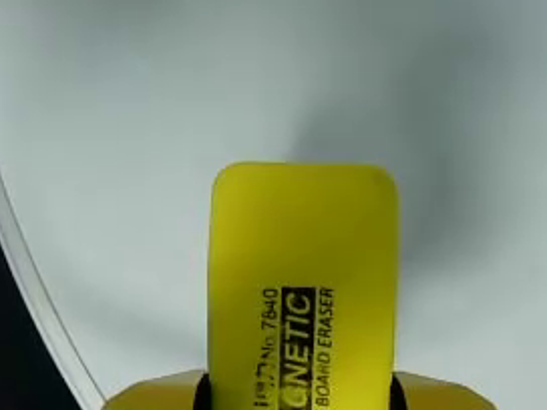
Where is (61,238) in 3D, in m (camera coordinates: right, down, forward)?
(-0.114, 0.018, 0.208)

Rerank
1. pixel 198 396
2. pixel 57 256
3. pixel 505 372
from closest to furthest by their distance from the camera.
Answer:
pixel 198 396
pixel 505 372
pixel 57 256

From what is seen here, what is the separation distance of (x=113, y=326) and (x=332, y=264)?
0.152 meters

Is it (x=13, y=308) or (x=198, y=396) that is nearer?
(x=198, y=396)

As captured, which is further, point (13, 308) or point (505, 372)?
point (13, 308)

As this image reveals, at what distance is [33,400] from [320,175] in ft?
0.754

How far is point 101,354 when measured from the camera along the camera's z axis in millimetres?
201

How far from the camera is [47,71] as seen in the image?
21.7cm

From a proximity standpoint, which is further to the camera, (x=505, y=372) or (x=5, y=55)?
(x=5, y=55)

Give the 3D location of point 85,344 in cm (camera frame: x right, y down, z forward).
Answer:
(-10.1, 7.4, 20.2)

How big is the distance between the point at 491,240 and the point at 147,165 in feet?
0.570

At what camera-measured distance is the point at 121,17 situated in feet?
0.705

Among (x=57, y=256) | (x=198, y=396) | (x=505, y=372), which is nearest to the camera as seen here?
(x=198, y=396)

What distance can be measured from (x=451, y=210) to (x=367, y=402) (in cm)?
12.6

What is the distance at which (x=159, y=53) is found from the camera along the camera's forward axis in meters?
0.210

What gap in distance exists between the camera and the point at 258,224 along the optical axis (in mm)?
97

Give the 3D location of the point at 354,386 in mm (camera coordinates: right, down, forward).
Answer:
(18, 42, 90)

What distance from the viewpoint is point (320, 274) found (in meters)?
0.095

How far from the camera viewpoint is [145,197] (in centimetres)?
20.5

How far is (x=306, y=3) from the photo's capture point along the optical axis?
8.05 inches

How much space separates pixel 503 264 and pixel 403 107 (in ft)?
0.303

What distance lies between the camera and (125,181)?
0.677 ft

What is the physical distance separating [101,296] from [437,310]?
167 mm
